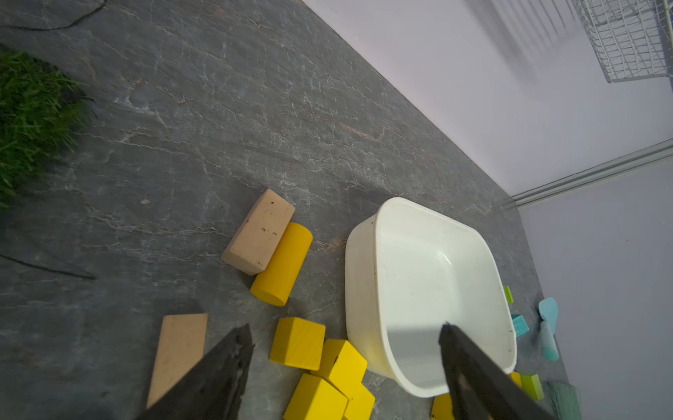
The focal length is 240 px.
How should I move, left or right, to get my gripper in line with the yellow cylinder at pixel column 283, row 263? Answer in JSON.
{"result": "left"}
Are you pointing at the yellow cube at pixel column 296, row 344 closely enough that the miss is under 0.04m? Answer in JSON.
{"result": false}
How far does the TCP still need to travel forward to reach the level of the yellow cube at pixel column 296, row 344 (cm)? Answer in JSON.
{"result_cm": 4.9}
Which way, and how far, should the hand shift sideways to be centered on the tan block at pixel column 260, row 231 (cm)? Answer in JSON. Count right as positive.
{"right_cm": -6.1}
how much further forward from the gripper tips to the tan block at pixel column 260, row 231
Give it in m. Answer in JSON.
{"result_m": 0.094}
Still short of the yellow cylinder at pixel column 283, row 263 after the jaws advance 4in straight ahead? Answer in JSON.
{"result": false}
